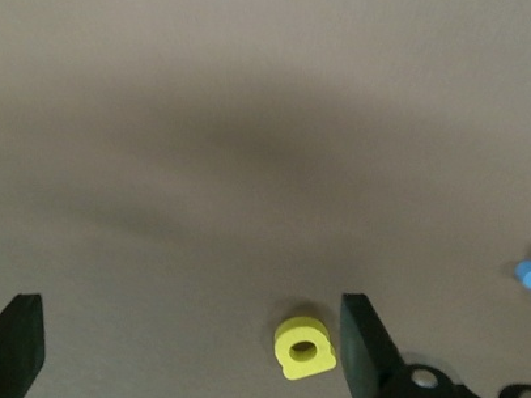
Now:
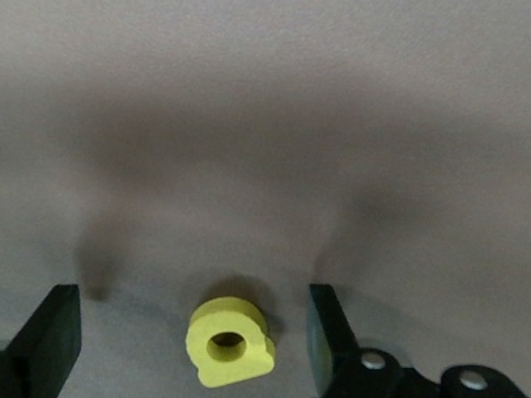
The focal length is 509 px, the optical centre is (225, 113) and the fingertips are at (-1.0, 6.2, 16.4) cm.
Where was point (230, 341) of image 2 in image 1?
[305, 347]
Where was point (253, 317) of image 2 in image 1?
[320, 330]
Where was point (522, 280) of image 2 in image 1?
[506, 300]
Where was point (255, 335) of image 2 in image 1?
[323, 343]
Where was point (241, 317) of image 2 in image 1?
[313, 330]
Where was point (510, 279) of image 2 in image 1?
[498, 299]
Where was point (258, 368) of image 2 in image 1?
[325, 365]
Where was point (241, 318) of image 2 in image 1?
[313, 331]
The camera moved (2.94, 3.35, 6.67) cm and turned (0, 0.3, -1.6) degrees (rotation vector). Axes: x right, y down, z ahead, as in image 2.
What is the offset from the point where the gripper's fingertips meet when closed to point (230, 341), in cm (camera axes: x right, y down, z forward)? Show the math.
Match in image 1: (305, 347)
Lens distortion: small
Without the rotation = (305, 347) rotated by (0, -0.3, 1.6) degrees = (296, 349)
Shift in x = 296 - 230 = 66 px
Pixels from centre = 296 - 225 = 71 px
Depth = (focal length * move right - pixels from centre * move ahead) / shift = (509 * 2.94 - 71 * 6.67) / 66 = (1496.46 - 473.57) / 66 = 1022.89 / 66 = 15.5 cm
Right of the camera = (x - centre x) * depth / focal length = (230 - 225) * 15.5 / 509 = 0.2 cm
Down from the camera = (y - centre y) * depth / focal length = (341 - 113) * 15.5 / 509 = 6.9 cm
Offset = (right, down, depth) - fingertips = (0.2, 6.9, 15.5) - (-1.0, 6.2, 16.4) = (1.2, 0.7, -0.9) cm
Is that point where the fingertips would close? yes
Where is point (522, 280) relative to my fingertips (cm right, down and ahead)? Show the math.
Match in image 1: (506, 300)
Lens distortion: small, but the shift is too small to rely on once the turn is undone
Estimated depth: about 14.9 cm
Right of the camera: about 8.8 cm
Down from the camera: about 5.0 cm
Offset = (right, down, depth) - fingertips = (8.8, 5.0, 14.9) - (-1.0, 6.2, 16.4) = (9.8, -1.2, -1.5) cm
Is that point where the fingertips would close? no
